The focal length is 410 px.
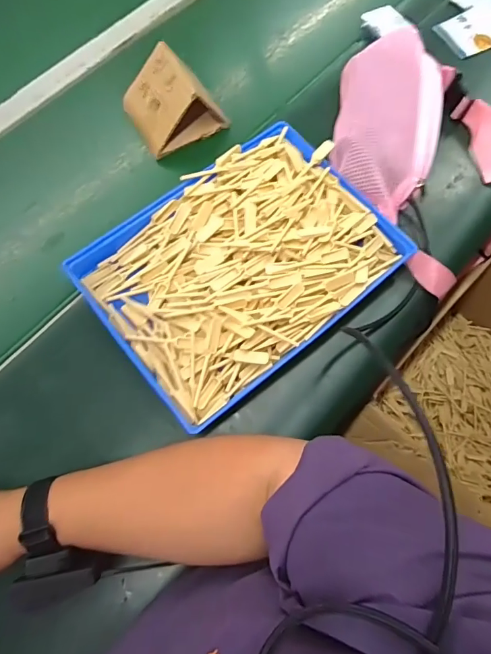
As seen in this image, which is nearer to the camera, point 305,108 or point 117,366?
point 117,366

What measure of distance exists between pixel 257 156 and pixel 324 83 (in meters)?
0.23

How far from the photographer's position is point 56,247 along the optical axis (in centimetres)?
51.8

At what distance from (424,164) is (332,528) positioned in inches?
16.38

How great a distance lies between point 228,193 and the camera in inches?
18.95

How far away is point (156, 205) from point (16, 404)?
0.26 m

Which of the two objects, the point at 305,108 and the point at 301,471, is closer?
the point at 301,471

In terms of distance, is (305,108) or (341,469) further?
(305,108)

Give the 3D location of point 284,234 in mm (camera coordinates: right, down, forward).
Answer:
(42, -100, 446)

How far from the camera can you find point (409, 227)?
49.2 cm

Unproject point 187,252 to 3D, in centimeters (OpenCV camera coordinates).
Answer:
(-6.4, -8.3, 46.2)

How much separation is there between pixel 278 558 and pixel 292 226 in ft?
1.05

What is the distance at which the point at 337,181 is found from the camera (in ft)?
1.62

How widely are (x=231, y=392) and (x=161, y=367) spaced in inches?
3.13

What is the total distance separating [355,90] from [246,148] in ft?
0.58

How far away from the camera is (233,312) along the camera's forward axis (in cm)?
43.0

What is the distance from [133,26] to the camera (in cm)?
63.5

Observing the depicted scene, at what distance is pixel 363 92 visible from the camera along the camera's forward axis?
53.4 cm

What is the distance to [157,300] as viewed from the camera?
454 millimetres

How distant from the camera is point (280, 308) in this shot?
1.403 feet

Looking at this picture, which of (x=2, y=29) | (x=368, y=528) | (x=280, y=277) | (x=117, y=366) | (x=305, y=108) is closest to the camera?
(x=368, y=528)

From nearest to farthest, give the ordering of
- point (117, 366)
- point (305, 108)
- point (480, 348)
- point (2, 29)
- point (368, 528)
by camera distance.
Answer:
1. point (368, 528)
2. point (117, 366)
3. point (305, 108)
4. point (2, 29)
5. point (480, 348)

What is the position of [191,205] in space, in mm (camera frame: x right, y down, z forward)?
(-61, -138, 472)
